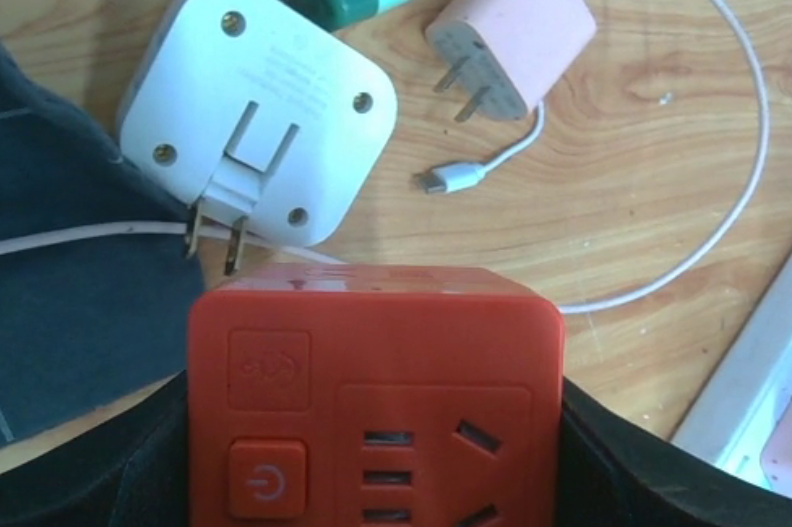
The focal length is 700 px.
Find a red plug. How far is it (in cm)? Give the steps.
Location: (375, 375)
Endpoints: (190, 455), (555, 461)
Span in pixels = √((555 - 190)² + (461 - 455)²) = 365 px
Actual span ≈ 5.7 cm
Depth = focal length × actual span / span in pixels = 700 × 5.7 / 365 = 10.9 cm
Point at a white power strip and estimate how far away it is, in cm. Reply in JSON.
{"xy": [786, 342], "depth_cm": 33.5}
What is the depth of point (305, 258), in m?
0.21
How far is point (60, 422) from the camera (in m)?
0.18
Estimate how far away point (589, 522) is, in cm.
9.7
